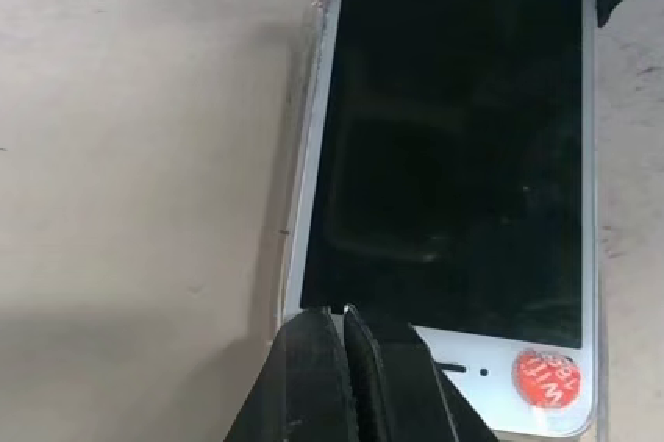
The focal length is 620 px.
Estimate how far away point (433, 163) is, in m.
0.115
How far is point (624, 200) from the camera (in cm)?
12.5
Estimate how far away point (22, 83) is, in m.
0.123
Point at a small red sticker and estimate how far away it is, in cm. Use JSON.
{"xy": [546, 380], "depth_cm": 10.1}
